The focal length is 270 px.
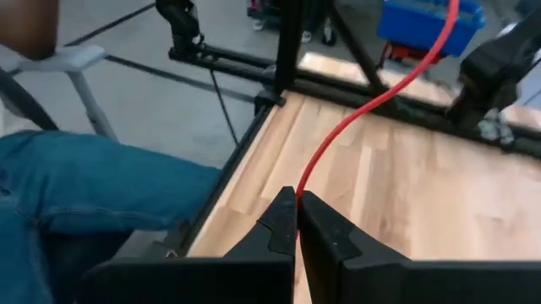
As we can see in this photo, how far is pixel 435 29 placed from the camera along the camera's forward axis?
158.6cm

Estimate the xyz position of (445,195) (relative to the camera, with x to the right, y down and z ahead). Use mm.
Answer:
(275, 67, 431)

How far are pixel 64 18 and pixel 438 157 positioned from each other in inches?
116.61

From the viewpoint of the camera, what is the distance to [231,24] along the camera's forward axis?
7.983 ft

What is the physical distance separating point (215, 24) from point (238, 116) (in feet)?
4.054

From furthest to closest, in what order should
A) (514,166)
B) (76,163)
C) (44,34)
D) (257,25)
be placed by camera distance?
(257,25), (44,34), (76,163), (514,166)

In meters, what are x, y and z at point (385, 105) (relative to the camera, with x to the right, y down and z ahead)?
(0.224, -0.093, 0.536)

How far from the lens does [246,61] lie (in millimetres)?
624

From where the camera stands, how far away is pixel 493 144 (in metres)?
0.510

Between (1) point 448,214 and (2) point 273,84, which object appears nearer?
(1) point 448,214

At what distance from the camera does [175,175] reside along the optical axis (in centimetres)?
53.3

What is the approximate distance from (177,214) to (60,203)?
0.237m

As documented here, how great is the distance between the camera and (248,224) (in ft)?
1.216

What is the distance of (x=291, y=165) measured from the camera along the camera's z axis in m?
0.446

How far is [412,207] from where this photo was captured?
0.411 m

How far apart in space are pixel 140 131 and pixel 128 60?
30.64 inches
